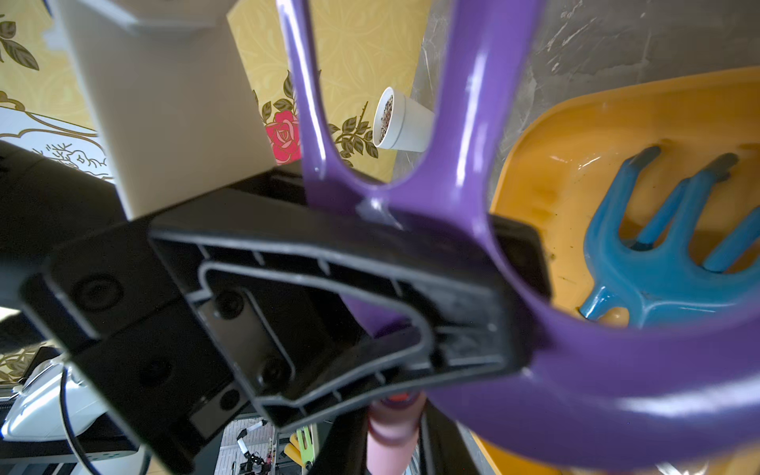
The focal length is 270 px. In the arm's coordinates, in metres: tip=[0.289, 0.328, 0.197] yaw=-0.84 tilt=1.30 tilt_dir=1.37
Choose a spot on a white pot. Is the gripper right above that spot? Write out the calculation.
White pot: pixel (410, 126)
Going straight down, the gripper lands at: (389, 391)
Error right in the image ≈ -0.189 m (measured parallel to the ground, though from here the point appears right of the landing spot)
Error up in the image ≈ 0.344 m
Image right, in the arm's axes = (cos(yaw), sin(yaw)) = (cos(-0.84), sin(-0.84)) = (0.667, -0.745)
Image up, in the arm's axes = (-sin(yaw), cos(yaw)) = (0.745, 0.667)
Move = error right × image right + error up × image up = -0.189 × (0.667, -0.745) + 0.344 × (0.745, 0.667) = (0.130, 0.370) m
Target = tip + move = (0.289, 0.328) + (0.130, 0.370) = (0.419, 0.698) m
Length of the move = √(0.130² + 0.370²) = 0.392 m
Lined up (within 0.02 m)? 0.392 ≥ 0.02, so no
